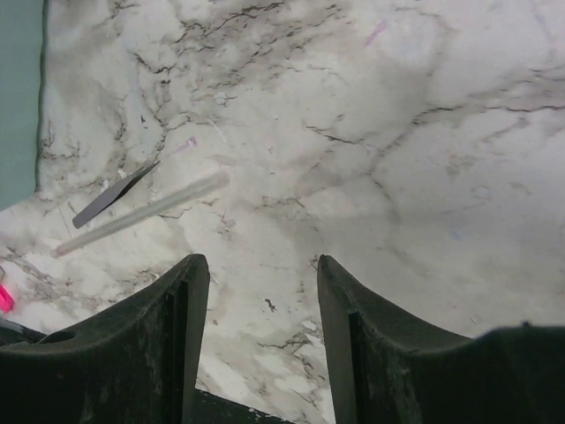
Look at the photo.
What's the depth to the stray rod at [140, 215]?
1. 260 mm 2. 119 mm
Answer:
1.
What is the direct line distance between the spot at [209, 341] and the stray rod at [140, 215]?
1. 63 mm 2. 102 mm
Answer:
2.
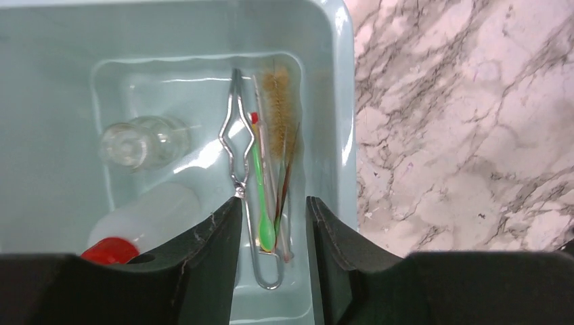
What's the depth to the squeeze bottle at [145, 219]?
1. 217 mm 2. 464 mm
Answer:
1.
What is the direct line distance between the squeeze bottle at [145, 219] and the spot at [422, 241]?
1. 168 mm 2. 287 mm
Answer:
2.
